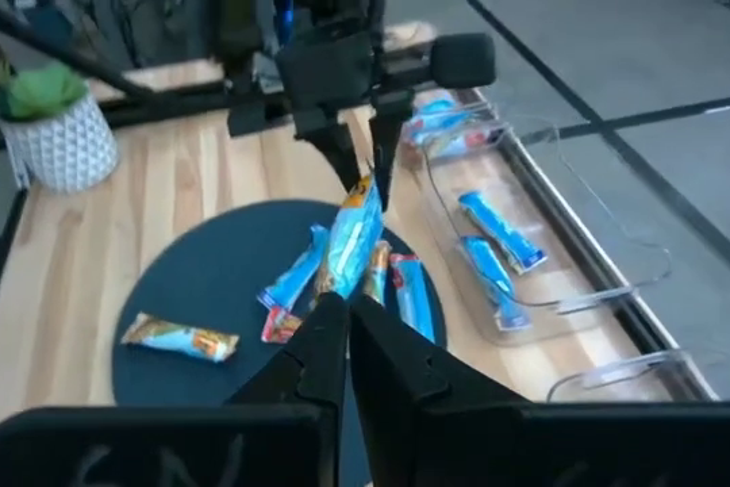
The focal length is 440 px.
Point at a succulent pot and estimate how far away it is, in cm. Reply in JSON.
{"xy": [61, 146], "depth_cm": 61.5}
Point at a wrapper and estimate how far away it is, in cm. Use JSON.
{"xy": [154, 333], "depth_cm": 48.6}
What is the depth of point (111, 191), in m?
0.672
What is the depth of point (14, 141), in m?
0.612
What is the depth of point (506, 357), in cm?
46.3
